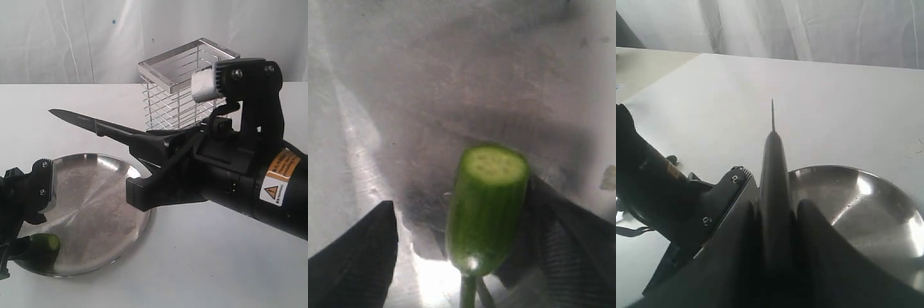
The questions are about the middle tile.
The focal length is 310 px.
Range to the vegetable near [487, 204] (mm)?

101

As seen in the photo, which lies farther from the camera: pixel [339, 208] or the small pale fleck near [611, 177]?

pixel [339, 208]

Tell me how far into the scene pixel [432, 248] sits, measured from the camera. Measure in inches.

5.2

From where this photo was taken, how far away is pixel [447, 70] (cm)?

12.6

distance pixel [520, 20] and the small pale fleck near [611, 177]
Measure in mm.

68

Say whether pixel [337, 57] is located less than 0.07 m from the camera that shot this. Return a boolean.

False

